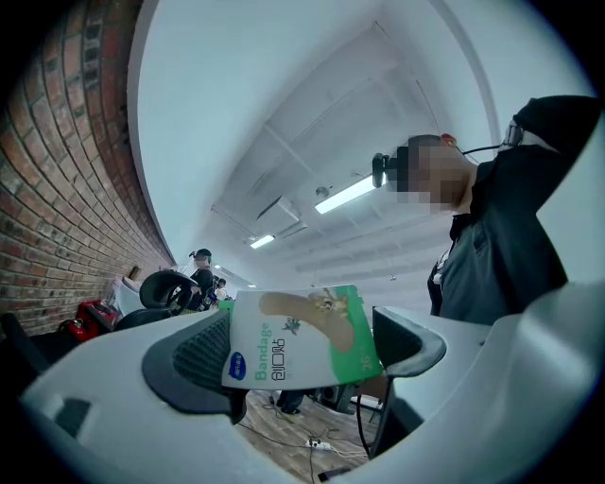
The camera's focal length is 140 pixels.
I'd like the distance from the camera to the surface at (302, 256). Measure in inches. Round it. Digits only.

194

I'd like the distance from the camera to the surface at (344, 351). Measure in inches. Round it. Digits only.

3

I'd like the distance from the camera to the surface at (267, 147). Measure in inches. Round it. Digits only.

78

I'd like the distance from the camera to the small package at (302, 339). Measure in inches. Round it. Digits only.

3

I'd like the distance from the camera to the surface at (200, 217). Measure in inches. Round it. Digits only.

104

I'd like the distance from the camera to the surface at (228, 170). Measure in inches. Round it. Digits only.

83

